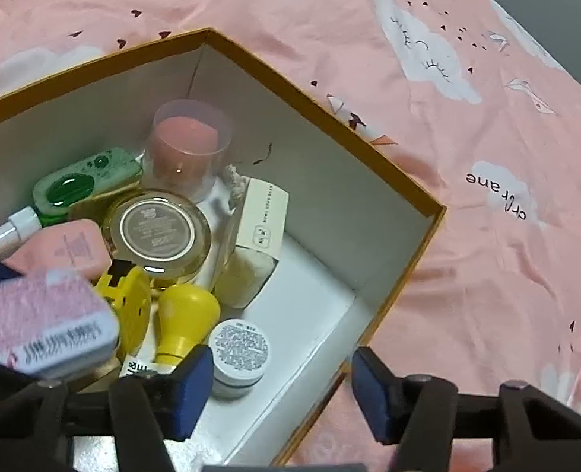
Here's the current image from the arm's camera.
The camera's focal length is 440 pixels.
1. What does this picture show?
A white box with a brown rim, holding an assortment of small colourful objects, sits on a pink patterned cloth with dark gripper fingers at the bottom edge.
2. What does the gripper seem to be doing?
Picking or placing items in a box
3. Work out how far the point at (83, 99) is from the camera's viewpoint.
9.5 in from the camera.
4. What's the camera's distance to the point at (9, 88)?
12.3 in, roughly.
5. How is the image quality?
Fairly bright, but grainy and over-sharpened
6. Say the depth of the small white jar @ (238, 347).
I'd estimate 9.8 in.
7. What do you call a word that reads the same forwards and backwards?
A palindrome
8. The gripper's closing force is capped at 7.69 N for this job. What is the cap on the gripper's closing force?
7.69 N
